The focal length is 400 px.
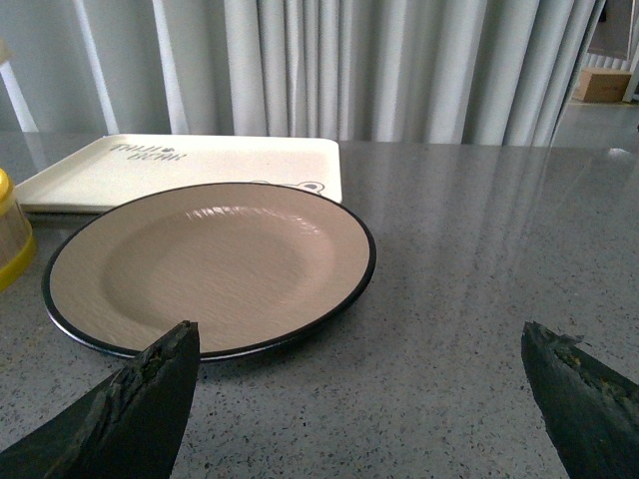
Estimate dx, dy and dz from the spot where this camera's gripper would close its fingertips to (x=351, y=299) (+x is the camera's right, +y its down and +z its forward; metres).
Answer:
(0.011, 0.011, 0.138)

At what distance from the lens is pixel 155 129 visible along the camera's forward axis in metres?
0.74

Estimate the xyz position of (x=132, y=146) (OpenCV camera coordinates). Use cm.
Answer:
(-30.5, -16.0, 64.2)

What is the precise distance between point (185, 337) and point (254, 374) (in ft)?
0.56

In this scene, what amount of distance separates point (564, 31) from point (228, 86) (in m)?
0.54

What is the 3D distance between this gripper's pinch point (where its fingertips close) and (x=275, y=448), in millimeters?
139

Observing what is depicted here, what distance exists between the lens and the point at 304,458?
0.20 meters

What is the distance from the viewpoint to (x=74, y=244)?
0.928 feet

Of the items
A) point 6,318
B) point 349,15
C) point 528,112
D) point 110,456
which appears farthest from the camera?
point 528,112

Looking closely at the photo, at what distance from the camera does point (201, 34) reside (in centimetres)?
63.9

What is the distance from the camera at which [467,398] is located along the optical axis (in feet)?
0.77

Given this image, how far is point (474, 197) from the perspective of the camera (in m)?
0.50

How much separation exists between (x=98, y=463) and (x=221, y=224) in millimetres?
309

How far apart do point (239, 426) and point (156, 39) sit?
646 millimetres

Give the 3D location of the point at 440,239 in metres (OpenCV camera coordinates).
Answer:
(0.123, -0.004, 0.403)

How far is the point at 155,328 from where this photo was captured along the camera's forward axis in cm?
22.7

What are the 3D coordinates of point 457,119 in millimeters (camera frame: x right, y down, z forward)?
(240, -218, 690)

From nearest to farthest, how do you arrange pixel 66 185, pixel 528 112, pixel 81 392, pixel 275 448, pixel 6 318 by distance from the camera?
pixel 275 448
pixel 81 392
pixel 6 318
pixel 66 185
pixel 528 112

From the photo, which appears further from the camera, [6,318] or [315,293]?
[6,318]

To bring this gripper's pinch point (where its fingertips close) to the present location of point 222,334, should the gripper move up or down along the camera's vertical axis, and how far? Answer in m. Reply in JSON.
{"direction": "down", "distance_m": 0.029}

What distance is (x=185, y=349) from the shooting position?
8.9 centimetres

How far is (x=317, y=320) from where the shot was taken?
0.733 ft

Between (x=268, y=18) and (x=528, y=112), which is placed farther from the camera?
(x=528, y=112)

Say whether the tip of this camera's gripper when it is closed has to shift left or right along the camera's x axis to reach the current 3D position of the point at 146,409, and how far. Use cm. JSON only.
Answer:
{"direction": "left", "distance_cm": 4.1}

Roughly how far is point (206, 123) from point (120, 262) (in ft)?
1.59

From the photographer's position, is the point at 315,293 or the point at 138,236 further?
the point at 138,236

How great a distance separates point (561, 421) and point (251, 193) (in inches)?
12.75
